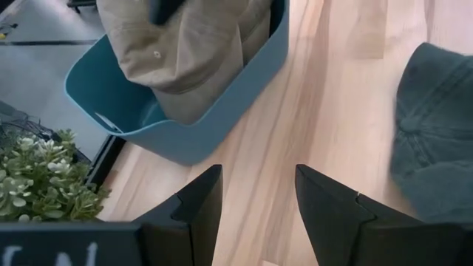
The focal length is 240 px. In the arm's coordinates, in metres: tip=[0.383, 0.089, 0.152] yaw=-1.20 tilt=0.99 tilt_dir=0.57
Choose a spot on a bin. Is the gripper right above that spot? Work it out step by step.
Bin: pixel (184, 133)
Going straight down, the gripper lands at: (296, 242)
Gap right in the image ≈ -0.089 m
Gap up in the image ≈ 0.092 m
Image right, in the arm's axes = (cos(yaw), sin(yaw)) = (cos(-1.20), sin(-1.20)) = (0.362, -0.932)
Image up, in the arm's axes = (-sin(yaw), cos(yaw)) = (0.932, 0.362)
Move = gap right · image right + gap up · image up = -0.089 · (0.362, -0.932) + 0.092 · (0.932, 0.362) = (0.054, 0.116) m
New position = tip + move = (0.383, 0.089) + (0.054, 0.116) = (0.437, 0.205) m
Distance to move = √(0.054² + 0.116²) = 0.128 m
Lined up (within 0.02 m)? 0.128 ≥ 0.02, so no
